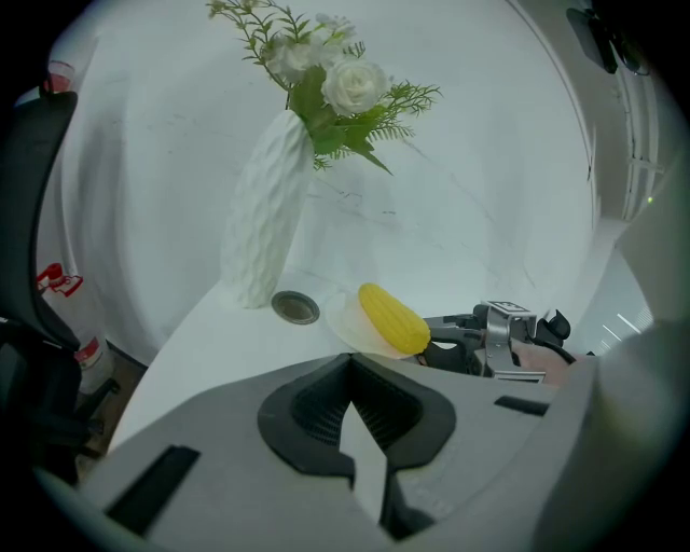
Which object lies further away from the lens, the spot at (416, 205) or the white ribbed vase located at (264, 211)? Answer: Out of the spot at (416, 205) and the white ribbed vase located at (264, 211), the one further from the camera is the spot at (416, 205).
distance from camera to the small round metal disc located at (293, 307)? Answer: The camera sees the small round metal disc located at (293, 307) at a depth of 22.6cm.
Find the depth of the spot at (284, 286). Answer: The z-distance from the camera to the spot at (284, 286) is 26.0cm.
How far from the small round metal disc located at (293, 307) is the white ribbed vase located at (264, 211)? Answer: The actual distance between the white ribbed vase located at (264, 211) and the small round metal disc located at (293, 307) is close to 14.0cm.
